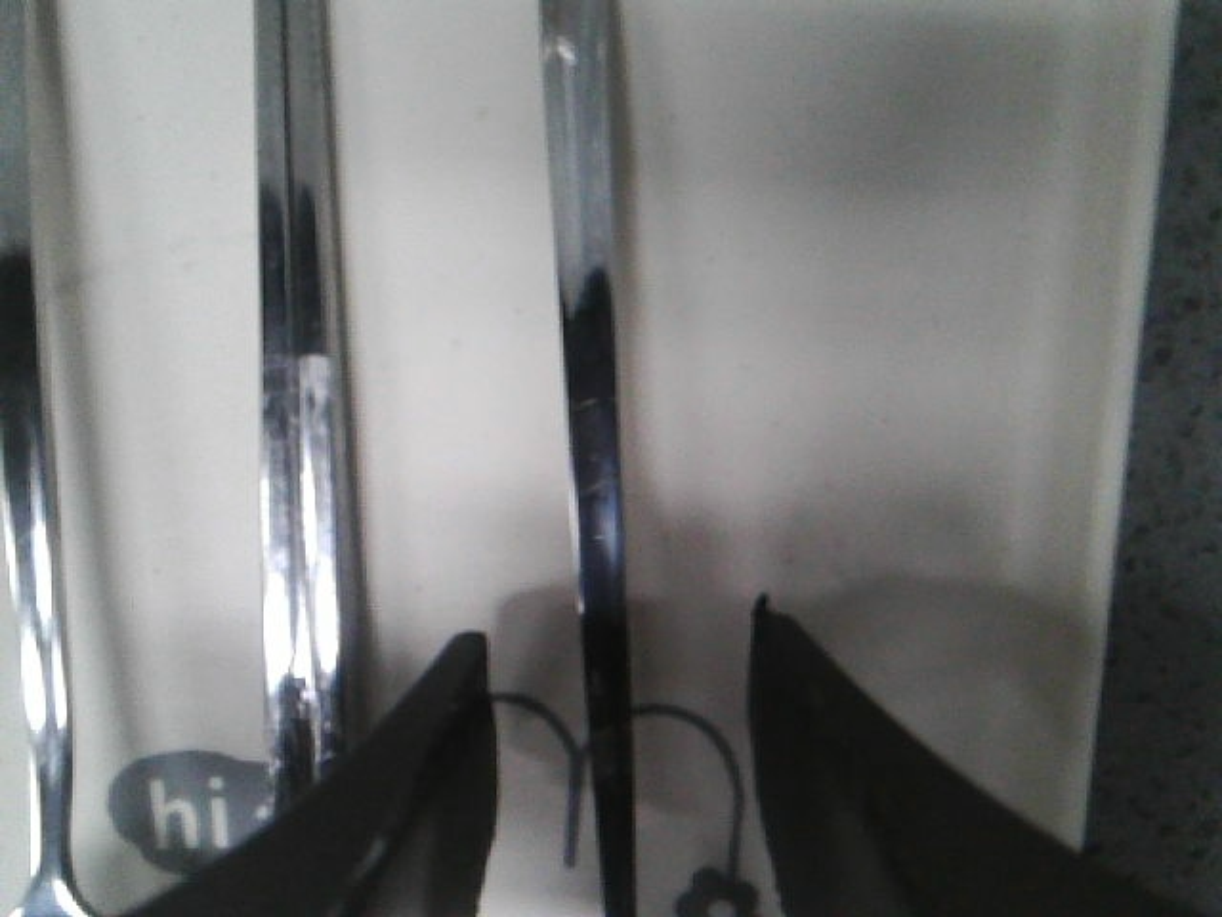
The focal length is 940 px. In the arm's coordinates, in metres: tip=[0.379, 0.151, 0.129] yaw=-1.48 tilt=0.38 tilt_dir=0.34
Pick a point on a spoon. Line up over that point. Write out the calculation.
Spoon: at (58, 879)
Going straight down, the gripper lands at: (637, 669)
Error right in the picture ~ -0.082 m
Error up in the picture ~ -0.029 m
Picture right, in the arm's axes = (cos(yaw), sin(yaw)) = (cos(-1.48), sin(-1.48)) = (0.091, -0.996)
Picture up, in the arm's axes = (-sin(yaw), cos(yaw)) = (0.996, 0.091)
Move = error right * picture right + error up * picture up = -0.082 * (0.091, -0.996) + (-0.029) * (0.996, 0.091) = (-0.036, 0.079) m
Goal = tip + move = (0.379, 0.151) + (-0.036, 0.079) = (0.343, 0.230) m
Distance to move = sqrt((-0.036)**2 + 0.079**2) = 0.087 m
Lined up before moving (within 0.02 m)? 0.087 >= 0.02, so no
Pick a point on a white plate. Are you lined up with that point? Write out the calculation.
White plate: at (888, 199)
Going straight down, the gripper lands at: (637, 669)
Error right in the picture ~ 0.035 m
Error up in the picture ~ 0.062 m
Picture right, in the arm's axes = (cos(yaw), sin(yaw)) = (cos(-1.48), sin(-1.48)) = (0.091, -0.996)
Picture up, in the arm's axes = (-sin(yaw), cos(yaw)) = (0.996, 0.091)
Move = error right * picture right + error up * picture up = 0.035 * (0.091, -0.996) + 0.062 * (0.996, 0.091) = (0.065, -0.029) m
Goal = tip + move = (0.379, 0.151) + (0.065, -0.029) = (0.444, 0.122) m
Distance to move = sqrt(0.065**2 + (-0.029)**2) = 0.071 m
Lined up (within 0.02 m)? 0.071 >= 0.02, so no
